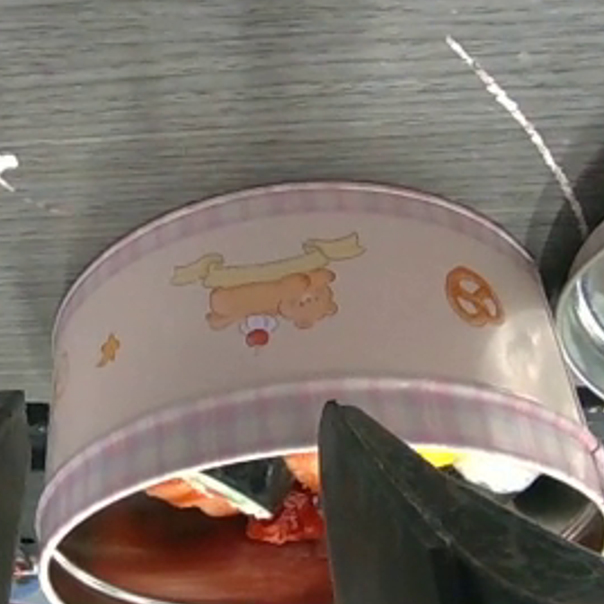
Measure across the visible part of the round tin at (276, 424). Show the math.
True size ≈ 12.2 cm
Endpoints: (38, 513), (550, 324)
Size in the image = √((550 − 38)² + (513 − 324)²) = 546 px
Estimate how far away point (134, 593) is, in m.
0.244
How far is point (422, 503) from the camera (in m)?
0.098
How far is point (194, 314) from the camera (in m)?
0.184
